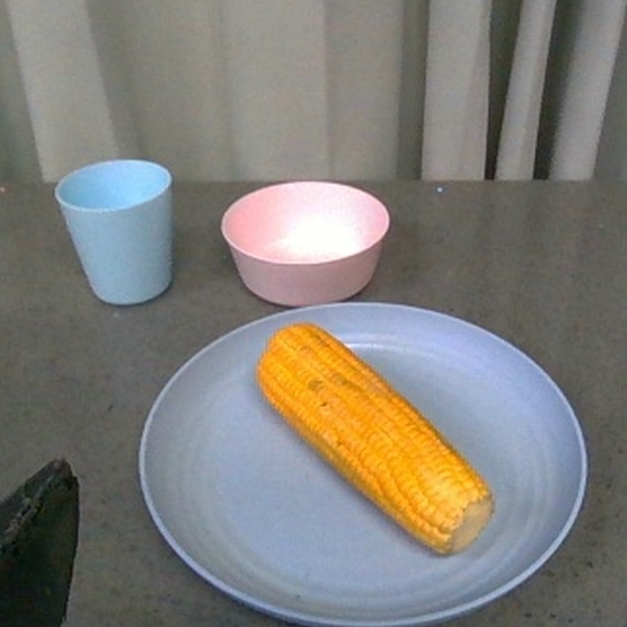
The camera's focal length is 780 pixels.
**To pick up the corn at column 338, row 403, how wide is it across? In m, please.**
The corn at column 338, row 403 is approximately 0.047 m in width.

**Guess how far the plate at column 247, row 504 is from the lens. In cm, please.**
The depth of the plate at column 247, row 504 is 38.6 cm.

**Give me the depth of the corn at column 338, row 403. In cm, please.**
In camera coordinates, the corn at column 338, row 403 has a depth of 38.6 cm.

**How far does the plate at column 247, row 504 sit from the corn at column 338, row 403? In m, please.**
The segment joining the corn at column 338, row 403 and the plate at column 247, row 504 has a length of 0.068 m.

